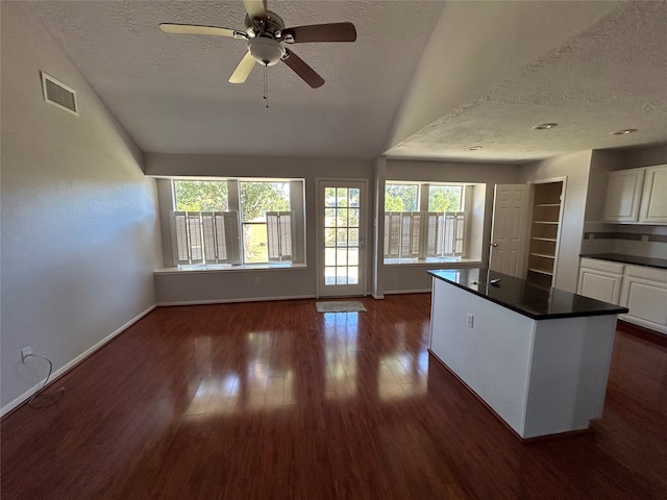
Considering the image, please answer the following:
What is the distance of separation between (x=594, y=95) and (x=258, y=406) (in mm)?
3415

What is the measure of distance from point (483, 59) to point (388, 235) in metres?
3.20

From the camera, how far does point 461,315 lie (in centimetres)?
234

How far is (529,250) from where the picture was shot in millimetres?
4996

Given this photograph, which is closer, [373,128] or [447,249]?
[373,128]

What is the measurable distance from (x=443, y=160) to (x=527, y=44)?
3.21 metres

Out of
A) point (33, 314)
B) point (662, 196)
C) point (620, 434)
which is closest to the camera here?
point (620, 434)

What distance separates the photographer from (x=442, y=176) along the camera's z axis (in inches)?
186

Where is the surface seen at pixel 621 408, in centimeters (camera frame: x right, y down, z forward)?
(217, 119, 201)

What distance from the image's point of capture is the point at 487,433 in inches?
70.1

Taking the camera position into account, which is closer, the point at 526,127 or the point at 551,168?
the point at 526,127

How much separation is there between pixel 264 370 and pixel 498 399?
1920mm

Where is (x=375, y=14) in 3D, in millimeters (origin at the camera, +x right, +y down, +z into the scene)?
(361, -2018, 2291)

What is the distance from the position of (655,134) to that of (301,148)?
13.8ft

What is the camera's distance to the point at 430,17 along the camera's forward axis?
234 centimetres

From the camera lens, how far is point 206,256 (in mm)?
4516

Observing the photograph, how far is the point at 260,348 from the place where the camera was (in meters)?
2.92

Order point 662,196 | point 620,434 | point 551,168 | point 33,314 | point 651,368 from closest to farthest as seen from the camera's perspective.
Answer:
point 620,434, point 33,314, point 651,368, point 662,196, point 551,168

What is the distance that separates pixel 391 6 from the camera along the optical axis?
224 centimetres

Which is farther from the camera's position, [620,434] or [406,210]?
[406,210]

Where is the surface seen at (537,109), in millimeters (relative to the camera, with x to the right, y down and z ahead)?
(1736, -1194, 2283)

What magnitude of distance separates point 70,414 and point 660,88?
4.82 meters

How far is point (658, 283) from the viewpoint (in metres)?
3.11
